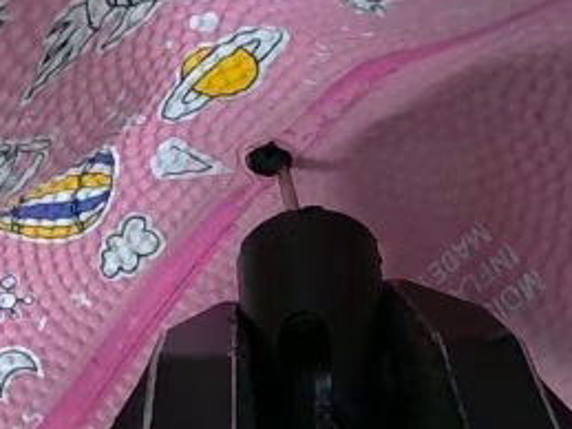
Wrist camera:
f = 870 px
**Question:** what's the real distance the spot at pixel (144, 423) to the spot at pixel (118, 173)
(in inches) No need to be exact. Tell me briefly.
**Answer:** That's roughly 2 inches.

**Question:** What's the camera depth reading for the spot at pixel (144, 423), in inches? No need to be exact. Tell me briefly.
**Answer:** It's about 3 inches away.

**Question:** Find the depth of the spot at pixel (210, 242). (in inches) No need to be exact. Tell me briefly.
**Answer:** 5 inches, roughly.

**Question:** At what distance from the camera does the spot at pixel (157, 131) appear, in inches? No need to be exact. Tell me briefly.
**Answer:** Roughly 4 inches from the viewpoint.

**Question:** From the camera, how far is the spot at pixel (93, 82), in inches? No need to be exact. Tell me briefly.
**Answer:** It's roughly 4 inches from the lens.

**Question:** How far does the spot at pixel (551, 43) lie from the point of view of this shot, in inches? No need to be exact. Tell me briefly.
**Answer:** Depth: 4 inches.

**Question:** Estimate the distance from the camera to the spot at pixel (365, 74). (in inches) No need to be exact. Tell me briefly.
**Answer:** It's 4 inches away.

